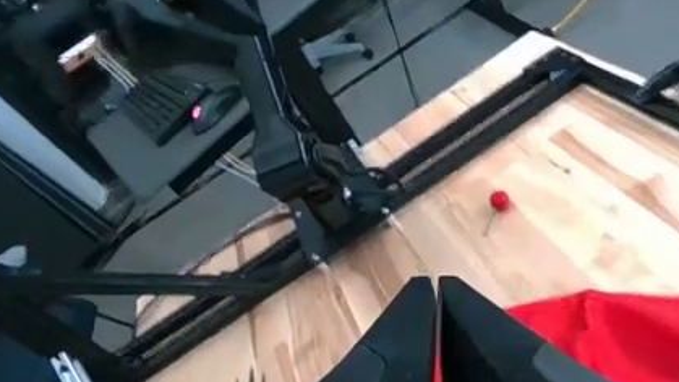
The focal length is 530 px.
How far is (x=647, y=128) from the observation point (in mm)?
559

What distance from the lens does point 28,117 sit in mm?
3322

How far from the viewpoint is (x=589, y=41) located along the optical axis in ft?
7.439

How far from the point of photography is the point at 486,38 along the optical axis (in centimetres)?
271.0

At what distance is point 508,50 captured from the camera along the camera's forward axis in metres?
0.820

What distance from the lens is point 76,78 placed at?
0.345 metres

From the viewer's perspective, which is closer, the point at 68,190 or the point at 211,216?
the point at 211,216

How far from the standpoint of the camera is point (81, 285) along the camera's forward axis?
622mm

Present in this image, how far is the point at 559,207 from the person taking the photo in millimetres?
549

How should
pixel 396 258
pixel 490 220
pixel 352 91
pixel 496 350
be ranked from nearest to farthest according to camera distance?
pixel 496 350 < pixel 490 220 < pixel 396 258 < pixel 352 91

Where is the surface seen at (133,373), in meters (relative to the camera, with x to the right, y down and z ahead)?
(-0.269, 0.241, 0.710)

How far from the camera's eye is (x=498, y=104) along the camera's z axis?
2.352ft

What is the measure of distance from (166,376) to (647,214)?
610mm

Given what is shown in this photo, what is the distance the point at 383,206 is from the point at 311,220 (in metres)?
0.104

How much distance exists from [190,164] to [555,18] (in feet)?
7.186

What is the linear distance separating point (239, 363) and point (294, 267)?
13.5 centimetres

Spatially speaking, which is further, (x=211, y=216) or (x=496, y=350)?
(x=211, y=216)

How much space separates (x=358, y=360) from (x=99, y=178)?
12.594 feet

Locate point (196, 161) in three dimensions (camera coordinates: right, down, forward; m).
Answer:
(-0.269, -0.056, 1.039)

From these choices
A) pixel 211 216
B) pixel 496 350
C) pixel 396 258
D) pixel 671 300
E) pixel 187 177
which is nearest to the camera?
pixel 496 350

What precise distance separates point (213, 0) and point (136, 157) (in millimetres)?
869

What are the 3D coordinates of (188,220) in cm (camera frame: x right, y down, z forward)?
(-77.3, 15.9, 281.5)

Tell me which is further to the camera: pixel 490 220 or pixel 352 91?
pixel 352 91
